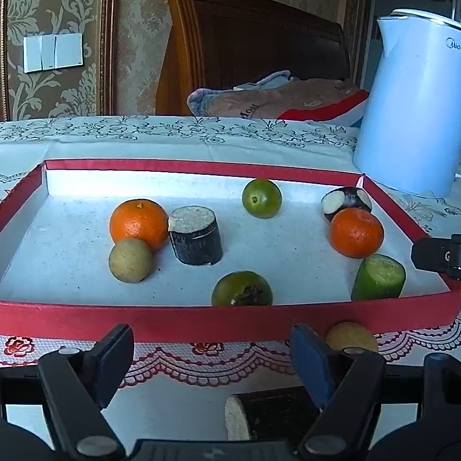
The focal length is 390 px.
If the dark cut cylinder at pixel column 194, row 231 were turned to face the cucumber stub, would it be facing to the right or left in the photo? right
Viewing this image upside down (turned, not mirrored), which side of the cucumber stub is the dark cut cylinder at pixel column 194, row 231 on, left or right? right
